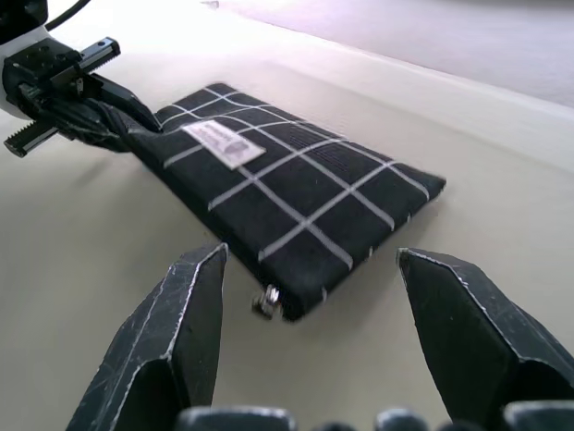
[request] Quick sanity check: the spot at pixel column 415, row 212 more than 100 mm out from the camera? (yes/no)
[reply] yes
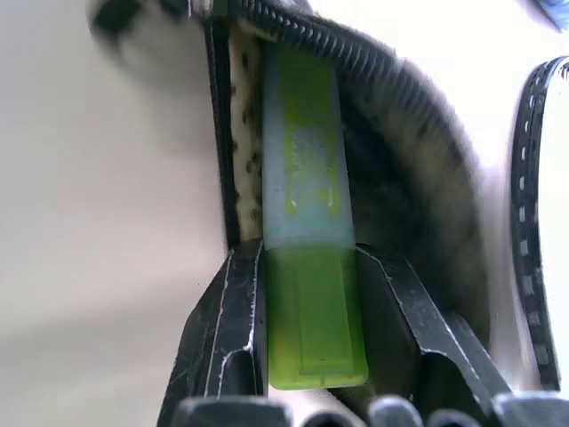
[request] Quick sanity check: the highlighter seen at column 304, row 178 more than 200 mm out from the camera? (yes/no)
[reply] no
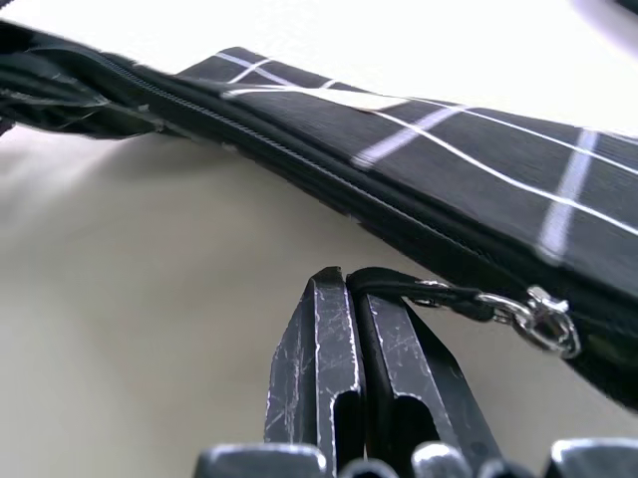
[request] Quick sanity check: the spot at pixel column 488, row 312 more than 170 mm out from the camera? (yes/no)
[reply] no
